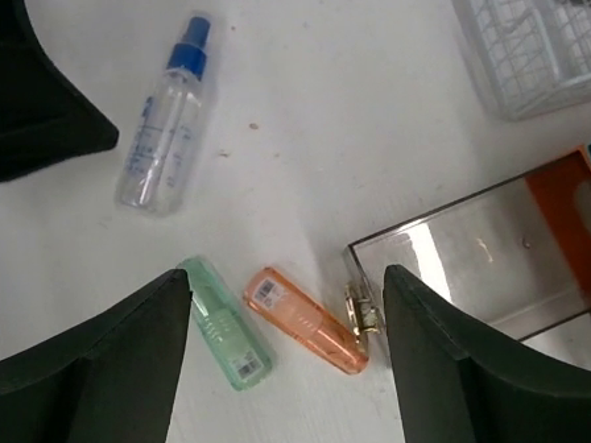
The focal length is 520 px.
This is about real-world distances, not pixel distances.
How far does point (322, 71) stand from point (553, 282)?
20.1 centimetres

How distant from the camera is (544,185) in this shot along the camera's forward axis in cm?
32.9

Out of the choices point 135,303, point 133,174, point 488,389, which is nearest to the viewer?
point 488,389

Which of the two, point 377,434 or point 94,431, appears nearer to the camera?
point 94,431

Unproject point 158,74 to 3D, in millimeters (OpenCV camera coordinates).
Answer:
(-90, -98, 345)

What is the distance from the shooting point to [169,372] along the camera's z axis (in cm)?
12.7

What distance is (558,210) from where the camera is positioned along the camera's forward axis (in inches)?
12.88

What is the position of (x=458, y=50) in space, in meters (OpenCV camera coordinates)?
(0.110, -0.115, 0.346)

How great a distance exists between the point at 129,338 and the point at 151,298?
0.062ft

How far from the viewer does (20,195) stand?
33.5 centimetres

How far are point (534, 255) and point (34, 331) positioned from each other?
31.6 cm

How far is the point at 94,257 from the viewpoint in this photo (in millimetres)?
329

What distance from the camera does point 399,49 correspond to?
1.136 ft

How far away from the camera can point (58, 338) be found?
9.7 centimetres

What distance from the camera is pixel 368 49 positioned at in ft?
1.136

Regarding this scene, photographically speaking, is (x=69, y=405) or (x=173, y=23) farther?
(x=173, y=23)

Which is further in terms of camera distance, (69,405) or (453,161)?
(453,161)

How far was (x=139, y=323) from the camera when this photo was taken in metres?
0.105

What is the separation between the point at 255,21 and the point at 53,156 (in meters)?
0.165

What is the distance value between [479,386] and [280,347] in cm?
25.9

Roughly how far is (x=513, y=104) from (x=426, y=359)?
28.8 centimetres

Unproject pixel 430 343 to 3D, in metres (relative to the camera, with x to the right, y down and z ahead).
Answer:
(0.024, 0.022, 0.094)

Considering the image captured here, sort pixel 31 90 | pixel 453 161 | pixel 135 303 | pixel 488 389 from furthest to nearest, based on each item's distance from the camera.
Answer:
pixel 453 161 > pixel 31 90 > pixel 135 303 > pixel 488 389
